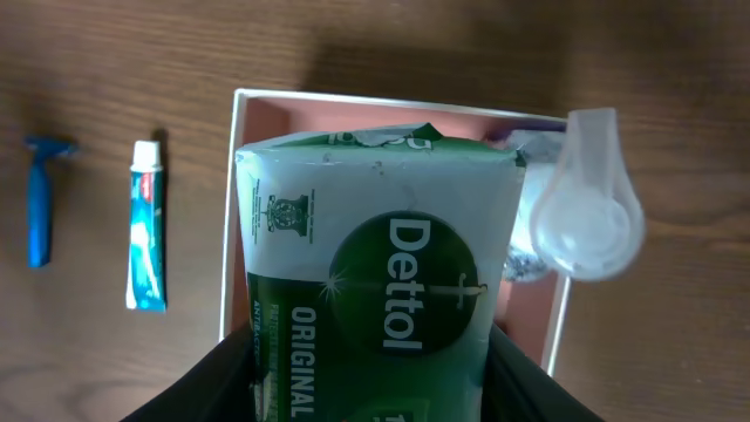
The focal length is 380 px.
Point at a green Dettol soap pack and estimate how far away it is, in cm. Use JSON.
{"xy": [379, 206], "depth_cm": 6.4}
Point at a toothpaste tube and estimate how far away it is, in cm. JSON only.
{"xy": [144, 297], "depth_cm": 32.1}
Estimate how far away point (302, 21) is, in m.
0.29
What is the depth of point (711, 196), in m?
0.27
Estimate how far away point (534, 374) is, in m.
0.07
